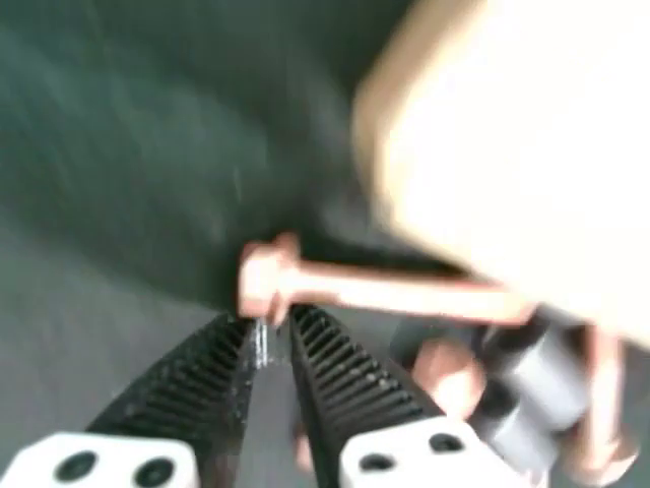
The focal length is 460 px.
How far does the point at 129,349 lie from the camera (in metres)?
0.13

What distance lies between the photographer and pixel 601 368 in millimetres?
134

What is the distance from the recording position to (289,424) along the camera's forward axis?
0.15 metres

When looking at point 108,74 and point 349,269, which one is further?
point 349,269

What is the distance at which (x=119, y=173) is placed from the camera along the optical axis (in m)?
0.11

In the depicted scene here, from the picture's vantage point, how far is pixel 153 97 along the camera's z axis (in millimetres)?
100

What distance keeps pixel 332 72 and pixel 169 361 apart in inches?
2.82

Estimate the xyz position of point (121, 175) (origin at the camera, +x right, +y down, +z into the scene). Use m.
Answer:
(-0.048, -0.016, 0.108)

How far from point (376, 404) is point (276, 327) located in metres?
0.04

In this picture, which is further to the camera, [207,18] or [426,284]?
[426,284]

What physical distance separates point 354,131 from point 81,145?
0.204 feet

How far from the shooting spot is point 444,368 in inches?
5.17

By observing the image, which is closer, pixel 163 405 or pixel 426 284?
pixel 163 405

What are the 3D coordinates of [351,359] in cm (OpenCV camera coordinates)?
(0.6, 2.6, 10.3)

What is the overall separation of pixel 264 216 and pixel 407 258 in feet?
0.13

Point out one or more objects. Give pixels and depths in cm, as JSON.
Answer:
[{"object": "bolt", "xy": [386, 292], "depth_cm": 11.8}]

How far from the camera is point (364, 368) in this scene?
0.329 feet

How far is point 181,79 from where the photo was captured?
0.10m
